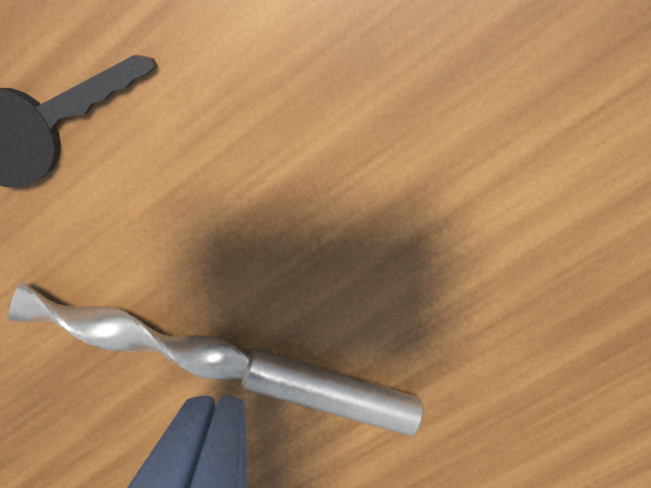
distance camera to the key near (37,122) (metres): 0.127
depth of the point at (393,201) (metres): 0.137
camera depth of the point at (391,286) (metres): 0.146
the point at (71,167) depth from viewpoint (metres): 0.135
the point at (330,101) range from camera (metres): 0.128
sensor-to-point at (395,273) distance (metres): 0.145
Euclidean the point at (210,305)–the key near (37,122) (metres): 0.063
